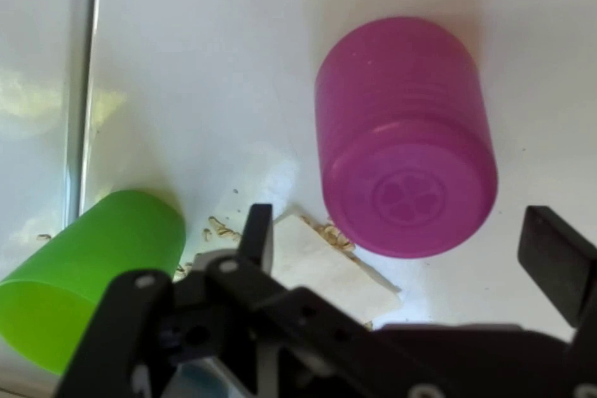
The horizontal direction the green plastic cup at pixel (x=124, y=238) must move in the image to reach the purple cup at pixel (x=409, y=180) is right.
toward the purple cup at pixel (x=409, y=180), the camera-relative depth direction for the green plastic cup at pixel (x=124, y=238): closer
